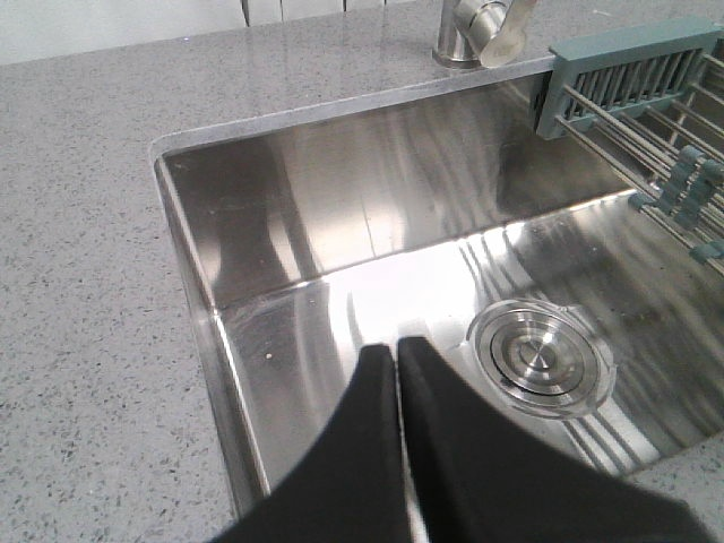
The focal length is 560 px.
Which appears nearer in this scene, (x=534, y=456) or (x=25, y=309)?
(x=534, y=456)

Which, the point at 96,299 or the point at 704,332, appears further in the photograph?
the point at 704,332

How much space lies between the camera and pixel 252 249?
21.75 inches

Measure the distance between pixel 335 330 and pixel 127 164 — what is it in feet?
0.917

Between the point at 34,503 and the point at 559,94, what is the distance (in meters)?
0.521

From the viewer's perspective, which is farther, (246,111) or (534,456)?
(246,111)

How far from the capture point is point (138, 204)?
0.364m

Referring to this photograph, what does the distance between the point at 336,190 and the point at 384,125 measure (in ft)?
0.263

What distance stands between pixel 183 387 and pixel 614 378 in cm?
45.0

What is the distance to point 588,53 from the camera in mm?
513

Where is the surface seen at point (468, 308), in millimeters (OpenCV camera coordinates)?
(133, 68, 610)

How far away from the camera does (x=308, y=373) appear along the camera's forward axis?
1.802ft

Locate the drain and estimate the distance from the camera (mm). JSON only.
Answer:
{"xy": [542, 360], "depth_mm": 573}

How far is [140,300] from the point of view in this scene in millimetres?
308

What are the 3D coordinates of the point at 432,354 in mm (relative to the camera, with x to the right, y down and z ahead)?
(16, 20, 104)

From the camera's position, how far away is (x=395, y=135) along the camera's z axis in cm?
51.8

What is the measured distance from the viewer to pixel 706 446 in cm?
27.9

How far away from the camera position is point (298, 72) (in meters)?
0.499
